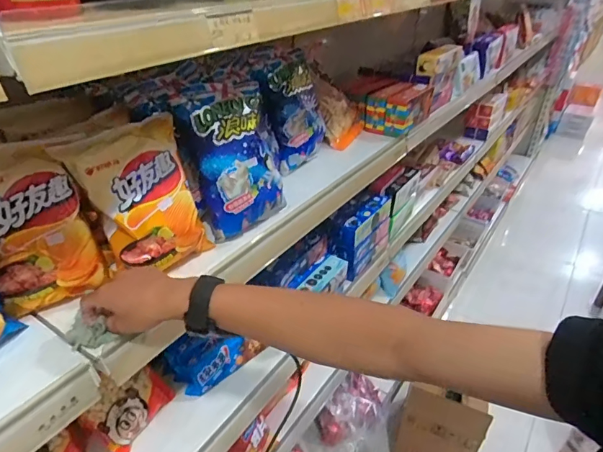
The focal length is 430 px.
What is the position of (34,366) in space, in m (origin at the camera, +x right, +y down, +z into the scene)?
(-0.299, 0.158, 0.479)

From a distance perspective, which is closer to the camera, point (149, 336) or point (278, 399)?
point (149, 336)

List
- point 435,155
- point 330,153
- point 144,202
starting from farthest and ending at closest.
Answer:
point 435,155
point 330,153
point 144,202

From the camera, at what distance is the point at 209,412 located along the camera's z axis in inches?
32.28

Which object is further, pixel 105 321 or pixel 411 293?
pixel 411 293

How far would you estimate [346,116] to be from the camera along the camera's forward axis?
1075mm

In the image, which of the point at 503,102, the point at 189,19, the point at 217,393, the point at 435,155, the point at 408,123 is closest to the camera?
the point at 189,19

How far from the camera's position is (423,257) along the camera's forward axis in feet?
5.982

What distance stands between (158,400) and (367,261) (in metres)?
0.624

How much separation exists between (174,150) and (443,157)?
147.7 centimetres

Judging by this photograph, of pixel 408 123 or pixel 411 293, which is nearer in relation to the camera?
pixel 408 123

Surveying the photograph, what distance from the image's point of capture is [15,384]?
0.467 metres

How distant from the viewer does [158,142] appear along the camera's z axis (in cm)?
58.6

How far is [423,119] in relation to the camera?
1.200 meters

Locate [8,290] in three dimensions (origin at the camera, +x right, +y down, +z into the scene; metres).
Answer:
(-0.350, 0.077, 0.510)

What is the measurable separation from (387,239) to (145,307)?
91.6cm

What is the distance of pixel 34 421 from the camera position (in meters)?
0.444

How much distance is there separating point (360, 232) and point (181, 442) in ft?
1.974

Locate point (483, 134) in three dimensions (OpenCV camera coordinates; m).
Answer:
(0.854, -0.429, 2.072)

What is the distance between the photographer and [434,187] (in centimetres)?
163.6

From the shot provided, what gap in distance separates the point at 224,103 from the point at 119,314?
0.337 m

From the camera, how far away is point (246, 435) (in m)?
0.937

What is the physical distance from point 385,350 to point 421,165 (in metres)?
1.281
